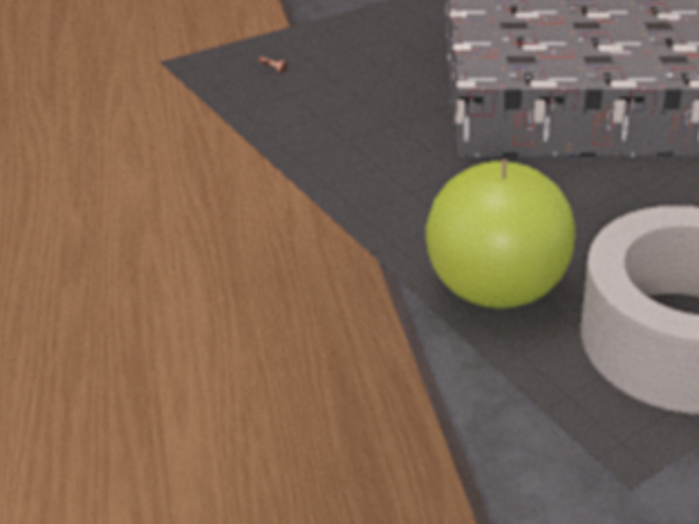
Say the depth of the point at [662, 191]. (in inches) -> Approximately 26.8 in.
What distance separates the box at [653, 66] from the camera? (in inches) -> Approximately 27.8 in.
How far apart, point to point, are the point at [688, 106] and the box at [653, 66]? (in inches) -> Approximately 1.6 in.
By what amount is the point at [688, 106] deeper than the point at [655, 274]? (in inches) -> Approximately 3.9 in.
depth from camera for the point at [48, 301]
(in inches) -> Approximately 64.9 in.
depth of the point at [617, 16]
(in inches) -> Approximately 30.2 in.
